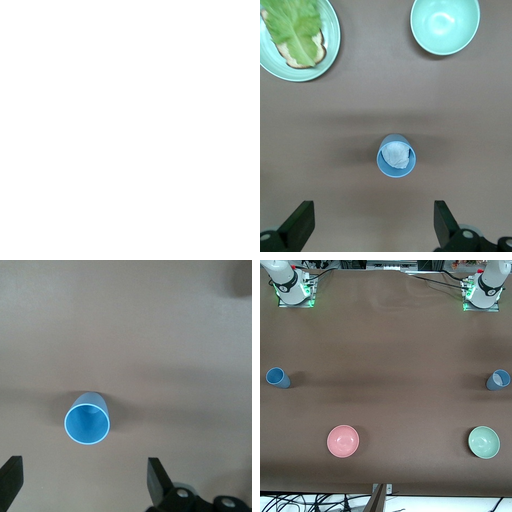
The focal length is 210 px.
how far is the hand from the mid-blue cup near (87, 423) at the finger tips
27.6 centimeters
